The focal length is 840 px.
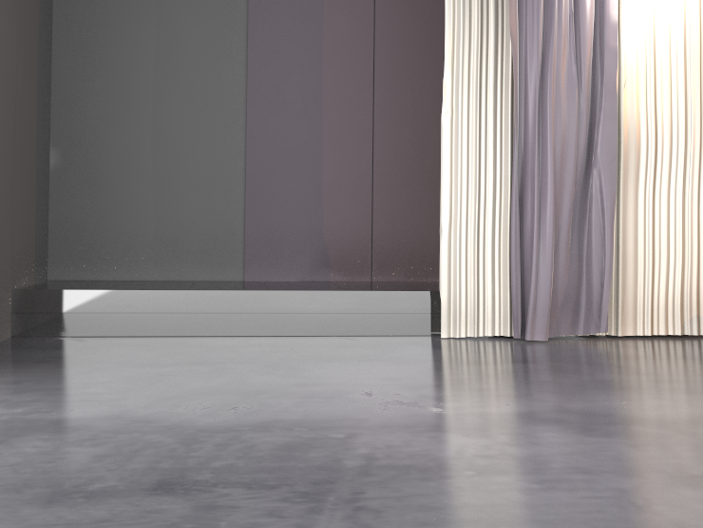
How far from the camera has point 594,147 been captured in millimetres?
5603

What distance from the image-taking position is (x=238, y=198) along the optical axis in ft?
21.3

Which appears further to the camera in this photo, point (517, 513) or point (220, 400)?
point (220, 400)

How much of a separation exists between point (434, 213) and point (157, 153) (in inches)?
87.3

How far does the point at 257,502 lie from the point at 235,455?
462 mm

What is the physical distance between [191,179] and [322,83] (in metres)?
1.27

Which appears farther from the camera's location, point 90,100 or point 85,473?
point 90,100

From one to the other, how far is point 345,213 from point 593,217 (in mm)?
1947

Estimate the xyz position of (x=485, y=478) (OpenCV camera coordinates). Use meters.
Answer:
(0.38, 0.60, 2.40)

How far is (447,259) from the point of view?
5.53 m

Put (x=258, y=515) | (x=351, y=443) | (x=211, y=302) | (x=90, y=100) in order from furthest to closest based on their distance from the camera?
(x=90, y=100), (x=211, y=302), (x=351, y=443), (x=258, y=515)

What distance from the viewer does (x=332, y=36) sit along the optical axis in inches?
257

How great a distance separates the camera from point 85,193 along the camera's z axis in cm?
634

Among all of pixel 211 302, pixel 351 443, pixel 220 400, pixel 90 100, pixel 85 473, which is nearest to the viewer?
pixel 85 473

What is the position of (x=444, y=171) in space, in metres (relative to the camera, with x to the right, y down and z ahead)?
(0.61, -0.61, 5.53)

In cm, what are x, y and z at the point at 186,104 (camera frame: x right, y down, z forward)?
(-127, -123, 641)

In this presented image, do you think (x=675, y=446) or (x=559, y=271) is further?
(x=559, y=271)

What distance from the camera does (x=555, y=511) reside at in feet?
6.96

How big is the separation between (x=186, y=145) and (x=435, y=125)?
6.45 feet

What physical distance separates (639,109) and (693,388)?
2476 millimetres

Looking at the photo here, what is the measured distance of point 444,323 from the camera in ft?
18.2

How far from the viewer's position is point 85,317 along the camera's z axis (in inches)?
212

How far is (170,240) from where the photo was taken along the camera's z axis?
6435mm
